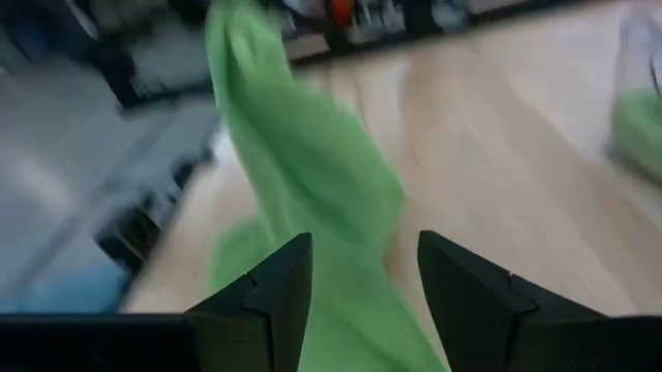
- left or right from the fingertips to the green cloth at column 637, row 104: right
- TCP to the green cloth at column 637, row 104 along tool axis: 17.1 centimetres
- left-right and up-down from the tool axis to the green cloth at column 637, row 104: right by 22.9 centimetres / up by 2.5 centimetres
